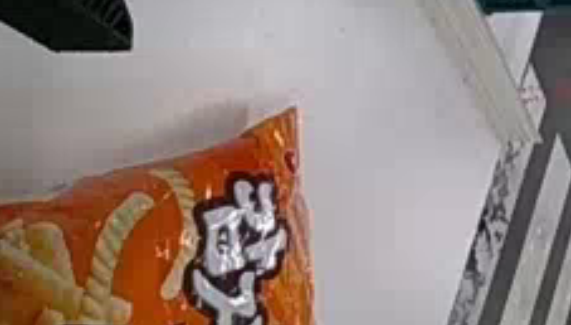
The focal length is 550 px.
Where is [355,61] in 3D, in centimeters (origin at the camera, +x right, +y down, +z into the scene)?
(5.4, -7.6, 41.6)

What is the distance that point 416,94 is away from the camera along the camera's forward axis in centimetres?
48.7

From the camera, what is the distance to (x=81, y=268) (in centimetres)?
20.7

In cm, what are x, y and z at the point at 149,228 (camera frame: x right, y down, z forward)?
(-5.4, 2.7, 22.6)

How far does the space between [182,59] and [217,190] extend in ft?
0.291

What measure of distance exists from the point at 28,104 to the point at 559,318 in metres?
4.407

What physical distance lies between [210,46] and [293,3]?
0.244 ft

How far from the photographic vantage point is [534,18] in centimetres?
67.8

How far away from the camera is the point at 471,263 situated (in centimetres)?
250.8

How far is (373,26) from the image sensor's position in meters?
0.426

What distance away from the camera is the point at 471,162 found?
591 mm

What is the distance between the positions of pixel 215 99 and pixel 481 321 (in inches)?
107.74

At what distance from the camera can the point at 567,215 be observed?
11.866 ft

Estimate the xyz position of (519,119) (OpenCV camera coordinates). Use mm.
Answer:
(268, -49, 606)

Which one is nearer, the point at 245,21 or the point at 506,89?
the point at 245,21

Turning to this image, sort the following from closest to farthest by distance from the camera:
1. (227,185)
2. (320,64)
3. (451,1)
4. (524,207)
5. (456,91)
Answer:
(227,185)
(320,64)
(451,1)
(456,91)
(524,207)

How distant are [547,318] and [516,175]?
4.733 feet

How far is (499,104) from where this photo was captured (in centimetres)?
58.9

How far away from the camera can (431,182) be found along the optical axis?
1.734 feet

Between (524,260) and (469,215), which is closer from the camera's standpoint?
(469,215)

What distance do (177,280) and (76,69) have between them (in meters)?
0.110

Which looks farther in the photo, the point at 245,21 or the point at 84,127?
the point at 245,21

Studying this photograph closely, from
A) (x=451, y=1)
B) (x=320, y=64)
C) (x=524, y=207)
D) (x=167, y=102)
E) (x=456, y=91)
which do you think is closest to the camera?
(x=167, y=102)
